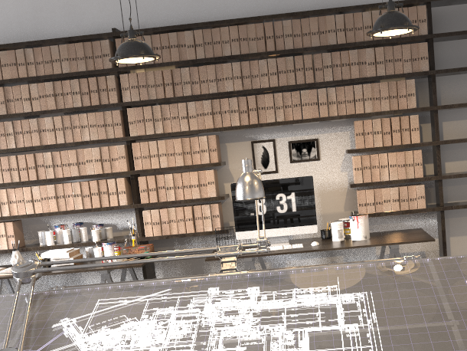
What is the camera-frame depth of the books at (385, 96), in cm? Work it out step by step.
Opposite edges: (383, 81), (385, 111)
Physical span parallel to the image plane: about 23.9 cm
Span in pixels = sqrt((385 - 383)^2 + (111 - 81)^2) = 30 px
Focal length: about 680 px
Depth = focal length * physical span / span in pixels = 680 * 23.9 / 30 = 541.7 cm
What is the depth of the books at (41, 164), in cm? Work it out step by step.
Opposite edges: (38, 152), (42, 179)
Physical span parallel to the image plane: about 22.4 cm
Span in pixels = sqrt((42 - 38)^2 + (179 - 152)^2) = 27 px
Depth = focal length * physical span / span in pixels = 680 * 22.4 / 27 = 564.1 cm
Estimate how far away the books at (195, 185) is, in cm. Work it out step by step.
Opposite edges: (192, 171), (195, 198)
Physical span parallel to the image plane: about 22.7 cm
Span in pixels = sqrt((195 - 192)^2 + (198 - 171)^2) = 27 px
Depth = focal length * physical span / span in pixels = 680 * 22.7 / 27 = 571.7 cm
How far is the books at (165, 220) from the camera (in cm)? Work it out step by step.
Opposite edges: (163, 208), (166, 235)
Physical span parallel to the image plane: about 22.7 cm
Span in pixels = sqrt((166 - 163)^2 + (235 - 208)^2) = 27 px
Depth = focal length * physical span / span in pixels = 680 * 22.7 / 27 = 571.7 cm
